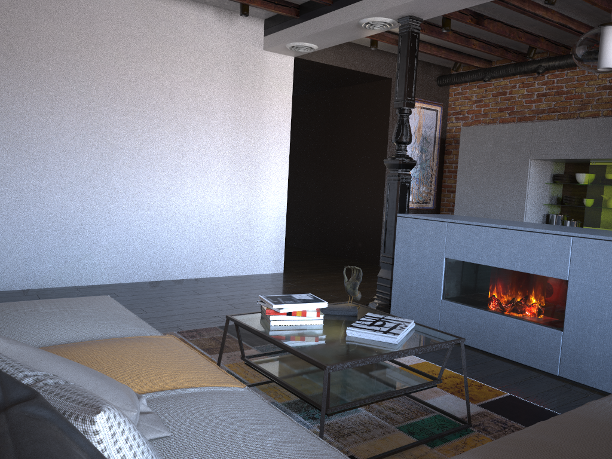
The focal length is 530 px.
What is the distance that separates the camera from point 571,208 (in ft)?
19.7

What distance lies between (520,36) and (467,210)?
6.49 feet

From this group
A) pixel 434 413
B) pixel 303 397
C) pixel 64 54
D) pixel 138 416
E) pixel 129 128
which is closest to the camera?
pixel 138 416

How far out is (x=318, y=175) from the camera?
26.3ft

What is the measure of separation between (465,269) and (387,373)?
1416 millimetres

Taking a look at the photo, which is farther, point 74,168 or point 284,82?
point 284,82

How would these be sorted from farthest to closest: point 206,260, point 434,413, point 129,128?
point 206,260
point 129,128
point 434,413

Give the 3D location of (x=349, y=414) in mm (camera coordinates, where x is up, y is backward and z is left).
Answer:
(-820, -2395, -198)

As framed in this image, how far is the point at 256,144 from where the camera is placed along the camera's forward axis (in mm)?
5701

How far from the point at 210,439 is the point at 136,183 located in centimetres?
411

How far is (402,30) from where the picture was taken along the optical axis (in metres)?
4.24

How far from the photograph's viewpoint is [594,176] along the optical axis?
5429mm

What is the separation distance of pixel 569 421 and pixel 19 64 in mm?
4606

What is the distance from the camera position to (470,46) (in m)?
5.77

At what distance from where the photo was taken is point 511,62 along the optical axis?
6599 mm

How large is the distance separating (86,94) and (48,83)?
1.02ft

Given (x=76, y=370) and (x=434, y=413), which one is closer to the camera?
(x=76, y=370)

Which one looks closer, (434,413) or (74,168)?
(434,413)

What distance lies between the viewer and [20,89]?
4365mm

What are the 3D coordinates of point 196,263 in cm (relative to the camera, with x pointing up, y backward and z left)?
(-31, -545, 113)

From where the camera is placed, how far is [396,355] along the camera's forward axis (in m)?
2.04

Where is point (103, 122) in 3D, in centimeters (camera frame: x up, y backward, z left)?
(100, -477, 182)

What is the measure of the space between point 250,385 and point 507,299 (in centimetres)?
173
